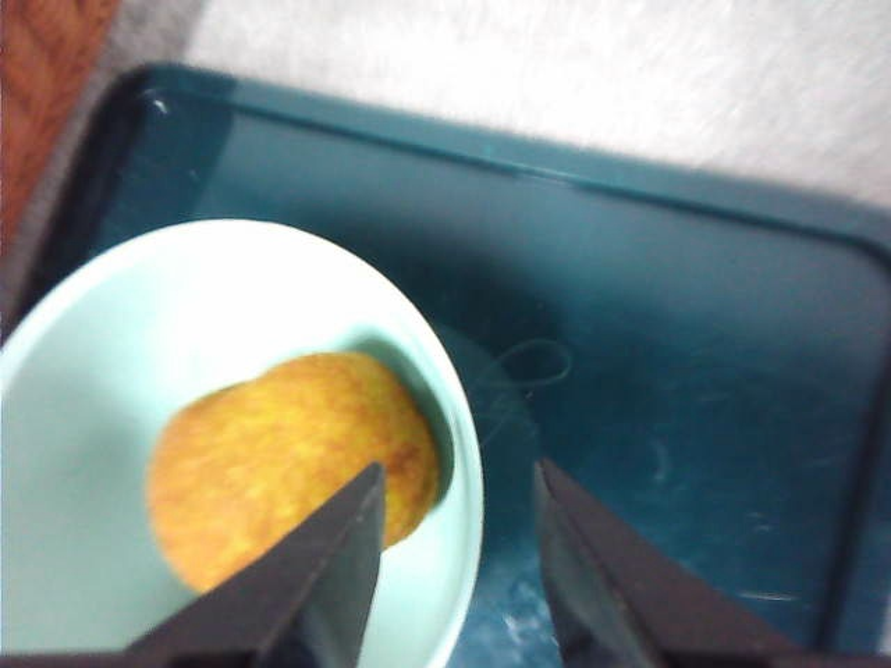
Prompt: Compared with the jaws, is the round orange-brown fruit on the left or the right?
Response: left

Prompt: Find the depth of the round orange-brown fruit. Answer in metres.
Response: around 0.136 m

